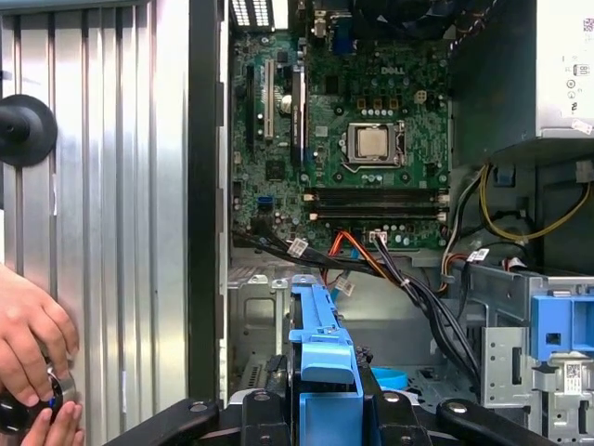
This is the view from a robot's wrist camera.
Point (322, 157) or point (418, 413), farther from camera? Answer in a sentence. Between point (322, 157) and point (418, 413), the more distant from the lens is point (322, 157).
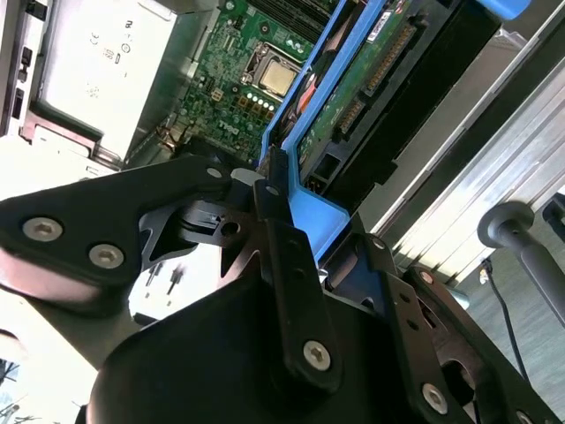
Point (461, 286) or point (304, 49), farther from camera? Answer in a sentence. Between point (461, 286) and point (304, 49), the more distant from the lens is point (461, 286).
